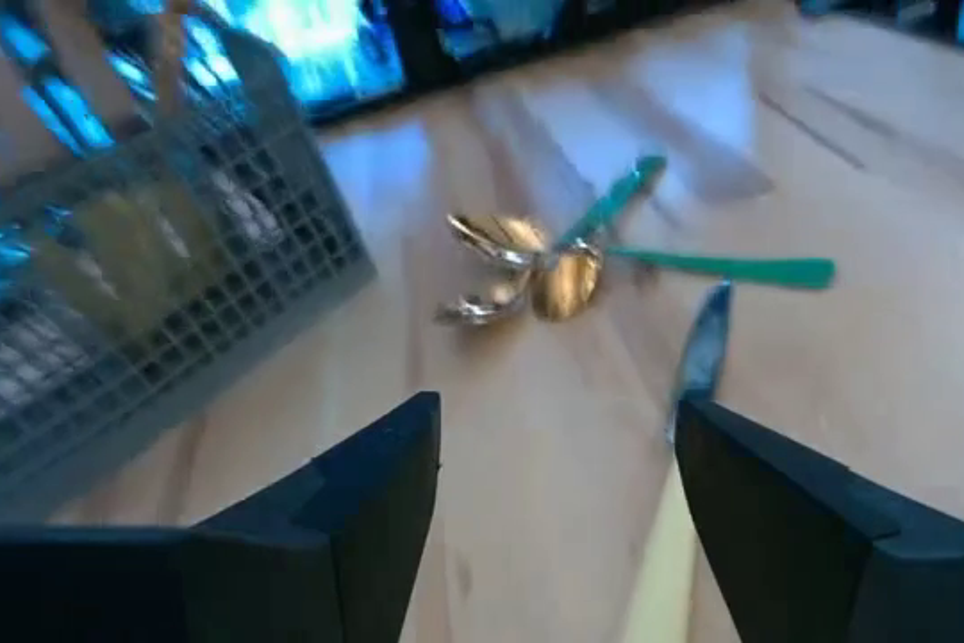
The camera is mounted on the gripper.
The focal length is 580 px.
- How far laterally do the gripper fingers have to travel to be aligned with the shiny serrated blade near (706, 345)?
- About 76 millimeters right, I think.
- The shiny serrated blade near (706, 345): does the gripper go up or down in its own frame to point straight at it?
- Move down.
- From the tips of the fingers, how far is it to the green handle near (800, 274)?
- The gap is 211 millimeters.
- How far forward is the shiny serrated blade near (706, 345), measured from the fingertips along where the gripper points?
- About 137 millimeters, forward only.
